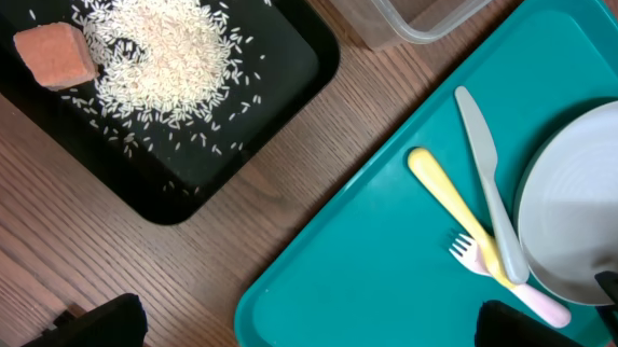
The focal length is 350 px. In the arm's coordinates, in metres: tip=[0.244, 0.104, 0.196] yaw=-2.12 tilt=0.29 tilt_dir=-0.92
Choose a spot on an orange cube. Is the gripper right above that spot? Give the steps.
Orange cube: pixel (50, 44)
Where the gripper would land: (284, 185)
Error right in the picture ≈ -0.157 m
Error up in the picture ≈ 0.103 m
Picture right, in the arm's axes = (cos(yaw), sin(yaw)) = (cos(-2.12), sin(-2.12)) = (-0.522, -0.853)
Picture up, in the arm's axes = (-sin(yaw), cos(yaw)) = (0.853, -0.522)
Move = error right · picture right + error up · picture up = -0.157 · (-0.522, -0.853) + 0.103 · (0.853, -0.522) = (0.170, 0.080) m
Target = tip + move = (0.244, 0.104) + (0.170, 0.080) = (0.414, 0.184) m
Length of the move = √(0.170² + 0.080²) = 0.188 m
Lined up (within 0.02 m)? 0.188 ≥ 0.02, so no
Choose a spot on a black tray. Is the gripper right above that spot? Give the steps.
Black tray: pixel (165, 181)
Where the gripper would land: (284, 185)
Error right in the picture ≈ -0.096 m
Error up in the picture ≈ 0.005 m
Picture right, in the arm's axes = (cos(yaw), sin(yaw)) = (cos(-2.12), sin(-2.12)) = (-0.522, -0.853)
Picture up, in the arm's axes = (-sin(yaw), cos(yaw)) = (0.853, -0.522)
Move = error right · picture right + error up · picture up = -0.096 · (-0.522, -0.853) + 0.005 · (0.853, -0.522) = (0.054, 0.079) m
Target = tip + move = (0.244, 0.104) + (0.054, 0.079) = (0.298, 0.183) m
Length of the move = √(0.054² + 0.079²) = 0.096 m
Lined up (within 0.02 m)? 0.096 ≥ 0.02, so no
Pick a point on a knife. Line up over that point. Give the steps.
Knife: pixel (479, 135)
Where the gripper would land: (284, 185)
Error right in the picture ≈ 0.165 m
Error up in the picture ≈ 0.042 m
Picture right, in the arm's axes = (cos(yaw), sin(yaw)) = (cos(-2.12), sin(-2.12)) = (-0.522, -0.853)
Picture up, in the arm's axes = (-sin(yaw), cos(yaw)) = (0.853, -0.522)
Move = error right · picture right + error up · picture up = 0.165 · (-0.522, -0.853) + 0.042 · (0.853, -0.522) = (-0.050, -0.163) m
Target = tip + move = (0.244, 0.104) + (-0.050, -0.163) = (0.194, -0.059) m
Length of the move = √((-0.050)² + (-0.163)²) = 0.170 m
Lined up to begin with (within 0.02 m)? 0.170 ≥ 0.02, so no
